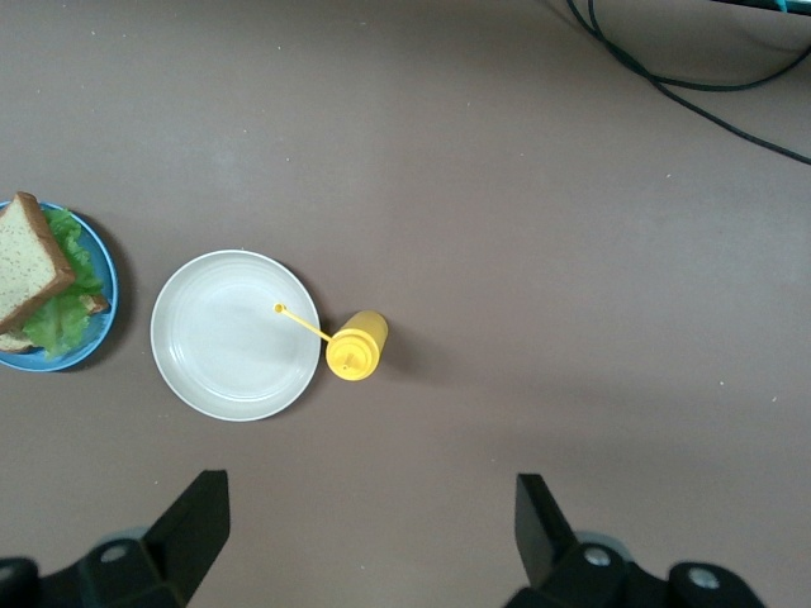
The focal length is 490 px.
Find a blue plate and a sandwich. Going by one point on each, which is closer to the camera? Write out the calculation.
Blue plate: pixel (29, 361), depth ~ 57.8 cm
Sandwich: pixel (48, 281), depth ~ 51.9 cm
Compare the depths: 51.9 < 57.8
Answer: sandwich
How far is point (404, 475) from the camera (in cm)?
59.7
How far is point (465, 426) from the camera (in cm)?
58.7
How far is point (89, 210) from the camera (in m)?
0.576
